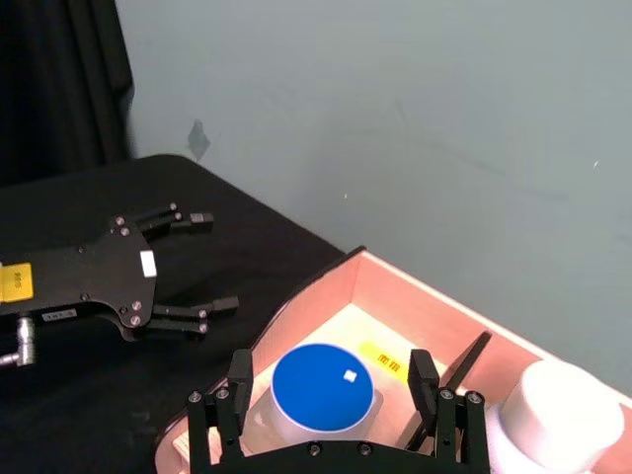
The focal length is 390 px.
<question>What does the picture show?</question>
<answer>A wrist-camera view of a black gripper over an open box of containers, with a second gripper on a black surface nearby.</answer>
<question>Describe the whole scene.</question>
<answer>A pinkish open box holding a container with a round blue top and a white rounded object sits by a black-covered surface, with a gripper's black fingers in the foreground. Another black robotic gripper with a yellow label is at the left. A plain grey wall and a dark curtain are behind them.</answer>
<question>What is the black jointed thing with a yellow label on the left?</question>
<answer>A robotic gripper</answer>
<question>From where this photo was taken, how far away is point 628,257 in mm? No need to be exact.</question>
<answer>About 325 millimetres</answer>
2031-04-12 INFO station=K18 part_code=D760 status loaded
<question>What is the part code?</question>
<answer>D760</answer>
